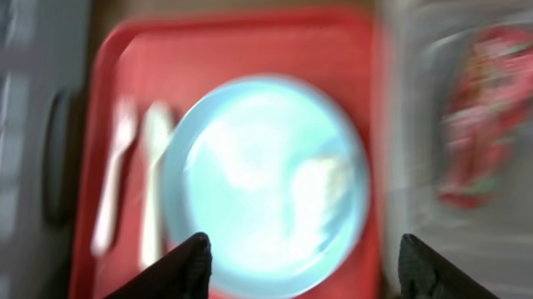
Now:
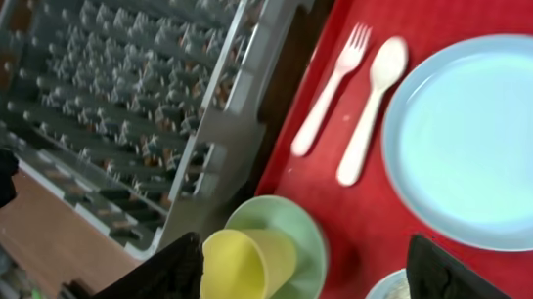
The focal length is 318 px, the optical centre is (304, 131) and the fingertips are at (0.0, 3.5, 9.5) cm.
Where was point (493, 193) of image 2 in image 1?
[280, 237]
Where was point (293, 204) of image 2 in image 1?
out of view
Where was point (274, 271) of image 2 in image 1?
out of view
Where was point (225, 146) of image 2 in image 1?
[6, 274]
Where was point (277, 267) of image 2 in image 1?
out of view
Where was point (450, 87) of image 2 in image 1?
[215, 141]
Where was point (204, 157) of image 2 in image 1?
out of view
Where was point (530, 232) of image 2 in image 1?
[314, 266]
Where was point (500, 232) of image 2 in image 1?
[294, 273]
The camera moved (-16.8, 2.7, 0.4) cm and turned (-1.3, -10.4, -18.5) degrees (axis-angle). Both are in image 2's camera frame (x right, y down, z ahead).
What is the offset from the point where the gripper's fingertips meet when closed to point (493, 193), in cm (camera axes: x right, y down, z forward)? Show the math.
In image 1: (280, 237)
Lens distortion: small
Without the rotation = (280, 237) rotated by (1.3, 10.4, 18.5) degrees = (306, 225)
Shift in x = 306 - 493 = -187 px
Pixels from centre = 306 - 304 = 2 px
Depth = (focal length * move right - pixels from centre * move ahead) / shift = (318 * (-16.8) - 2 * 0.4) / (-187) = (-5342.4 - 0.8) / (-187) = -5343.2 / (-187) = 28.6 cm
Right of the camera ~ 17.2 cm
Down from the camera ~ 5.6 cm
Offset = (right, down, depth) - fingertips = (17.2, 5.6, 28.6) - (0.0, 3.5, 9.5) = (17.2, 2.1, 19.1) cm
If I closed now, would that point be between the fingertips? no
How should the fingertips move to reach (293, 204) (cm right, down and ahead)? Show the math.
In image 1: out of view, so can't triangulate
Estimated depth ~ 30.9 cm
Right of the camera = (x - centre x) * depth / focal length = (293 - 304) * 30.9 / 318 = -1.1 cm
Down from the camera = (y - centre y) * depth / focal length = (204 - 131) * 30.9 / 318 = 7.1 cm
Offset = (right, down, depth) - fingertips = (-1.1, 7.1, 30.9) - (0.0, 3.5, 9.5) = (-1.1, 3.6, 21.4) cm
If I closed now, would that point be between the fingertips? no
